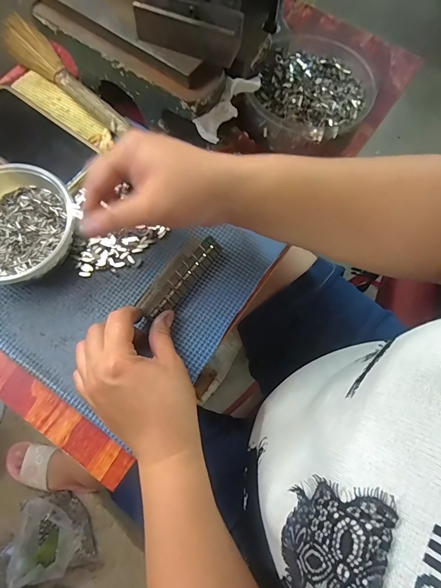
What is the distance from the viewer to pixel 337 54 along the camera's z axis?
1.390 ft

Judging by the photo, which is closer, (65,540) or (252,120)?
(252,120)

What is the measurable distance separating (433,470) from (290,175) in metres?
0.200

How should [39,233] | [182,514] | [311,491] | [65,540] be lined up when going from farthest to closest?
[65,540]
[39,233]
[182,514]
[311,491]

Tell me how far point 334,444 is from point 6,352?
283mm

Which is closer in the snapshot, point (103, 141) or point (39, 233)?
point (39, 233)

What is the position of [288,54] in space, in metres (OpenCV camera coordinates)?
(0.075, -0.266, 0.416)

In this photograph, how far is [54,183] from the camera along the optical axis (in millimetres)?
318

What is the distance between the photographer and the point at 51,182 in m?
0.319

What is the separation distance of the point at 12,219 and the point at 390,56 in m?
0.489

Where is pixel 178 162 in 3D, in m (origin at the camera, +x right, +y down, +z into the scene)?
(-0.028, -0.085, 0.233)

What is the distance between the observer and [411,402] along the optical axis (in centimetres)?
19.1

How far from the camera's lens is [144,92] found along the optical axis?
1.164ft

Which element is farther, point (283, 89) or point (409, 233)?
point (283, 89)

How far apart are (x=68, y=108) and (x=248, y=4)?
0.238 metres

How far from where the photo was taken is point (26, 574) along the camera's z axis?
692 millimetres

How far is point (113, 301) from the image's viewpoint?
32.4 centimetres

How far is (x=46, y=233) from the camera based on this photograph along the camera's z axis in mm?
319

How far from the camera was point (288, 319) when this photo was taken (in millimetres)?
489

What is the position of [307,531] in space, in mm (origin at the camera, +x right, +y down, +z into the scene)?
(48, 133, 185)

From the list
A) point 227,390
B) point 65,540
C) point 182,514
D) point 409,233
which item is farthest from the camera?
point 227,390

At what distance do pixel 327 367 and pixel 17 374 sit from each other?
1.041ft

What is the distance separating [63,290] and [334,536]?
0.946 feet
